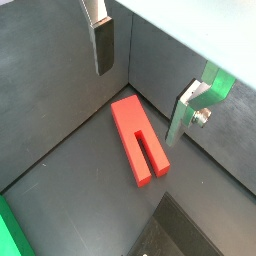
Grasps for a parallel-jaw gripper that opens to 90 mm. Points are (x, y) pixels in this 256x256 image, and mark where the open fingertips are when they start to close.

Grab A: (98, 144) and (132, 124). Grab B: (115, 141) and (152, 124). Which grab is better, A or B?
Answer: B

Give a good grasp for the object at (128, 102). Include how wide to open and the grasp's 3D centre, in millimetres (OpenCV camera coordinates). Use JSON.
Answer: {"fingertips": [[119, 152], [154, 129]], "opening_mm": 86, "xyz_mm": [27, 18, 330]}

